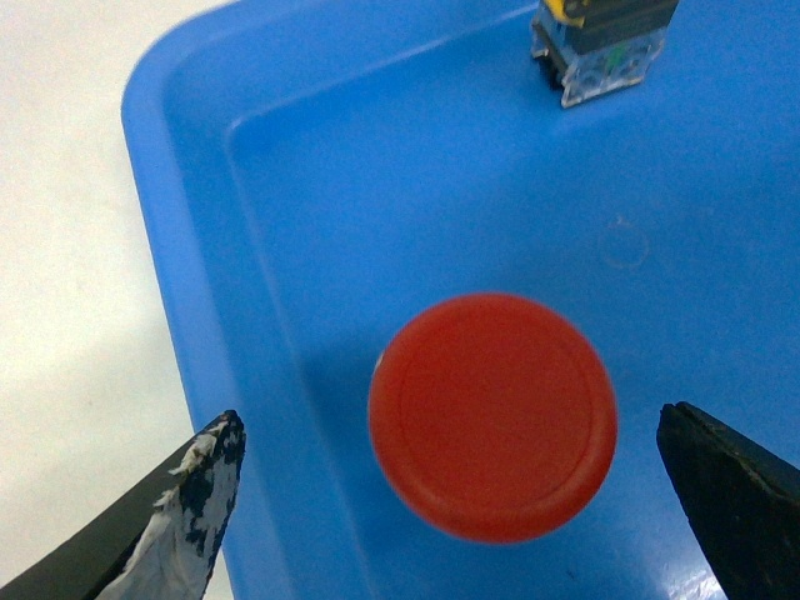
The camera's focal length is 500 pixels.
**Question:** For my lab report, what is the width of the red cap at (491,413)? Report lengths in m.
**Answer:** Somewhere near 0.039 meters.

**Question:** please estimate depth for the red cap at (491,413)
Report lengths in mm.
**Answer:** 78 millimeters from the camera.

